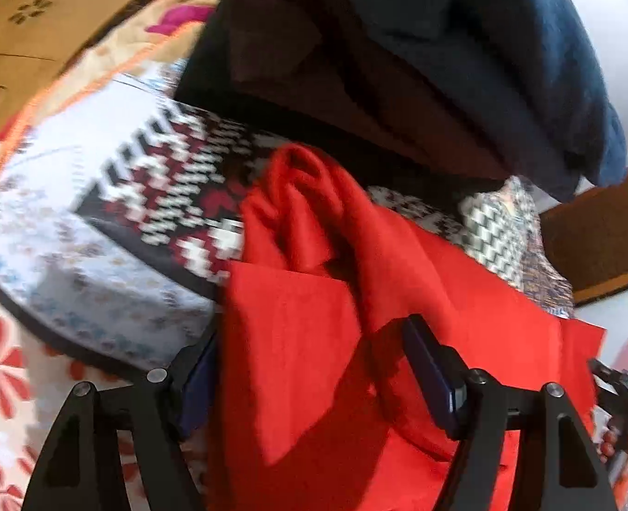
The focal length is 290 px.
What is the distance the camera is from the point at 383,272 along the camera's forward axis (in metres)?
0.110

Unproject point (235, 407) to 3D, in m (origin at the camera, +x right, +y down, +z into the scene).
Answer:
(-0.026, 0.051, 0.082)

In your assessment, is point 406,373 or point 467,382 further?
point 406,373

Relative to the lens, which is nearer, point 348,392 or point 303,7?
point 303,7

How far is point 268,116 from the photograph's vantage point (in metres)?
0.129

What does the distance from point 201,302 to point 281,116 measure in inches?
3.78

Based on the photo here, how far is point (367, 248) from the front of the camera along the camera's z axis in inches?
4.34

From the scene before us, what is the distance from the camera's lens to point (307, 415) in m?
0.090

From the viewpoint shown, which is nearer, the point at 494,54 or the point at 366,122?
the point at 494,54

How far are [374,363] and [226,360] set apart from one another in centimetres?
5.8

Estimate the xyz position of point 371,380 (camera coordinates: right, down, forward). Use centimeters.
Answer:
(2.3, 5.1, 10.5)

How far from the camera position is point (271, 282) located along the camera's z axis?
9.9 centimetres

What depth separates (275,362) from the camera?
0.296 feet

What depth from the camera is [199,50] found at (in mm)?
115

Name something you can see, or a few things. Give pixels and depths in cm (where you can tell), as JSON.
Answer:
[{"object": "large red garment", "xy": [319, 318], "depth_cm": 10.4}, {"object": "patterned bedspread", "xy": [101, 235], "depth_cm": 7.5}, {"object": "cardboard box", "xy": [18, 49]}]

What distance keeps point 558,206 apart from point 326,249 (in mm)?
2335

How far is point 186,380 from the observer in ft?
0.231
